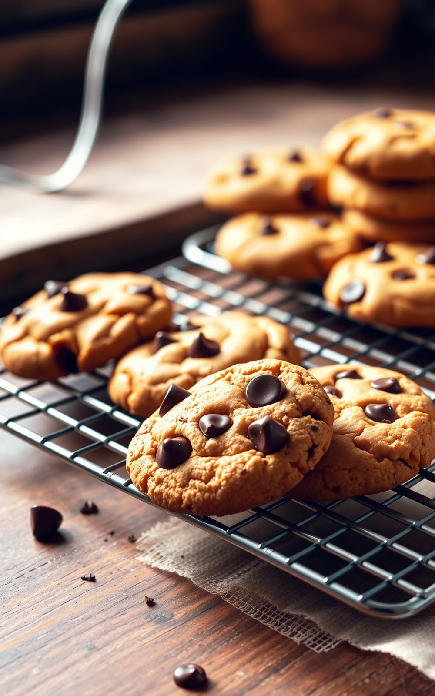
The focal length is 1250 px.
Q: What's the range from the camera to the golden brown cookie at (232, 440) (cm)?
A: Somewhere near 43.2cm.
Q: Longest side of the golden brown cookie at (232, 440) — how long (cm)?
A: Roughly 7.4cm.
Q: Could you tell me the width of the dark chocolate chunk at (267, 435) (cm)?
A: 1.4cm
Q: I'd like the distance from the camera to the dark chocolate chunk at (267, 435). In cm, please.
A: Close to 42.5cm.
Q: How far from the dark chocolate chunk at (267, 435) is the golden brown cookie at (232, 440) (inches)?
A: Best guess: 0.5in.
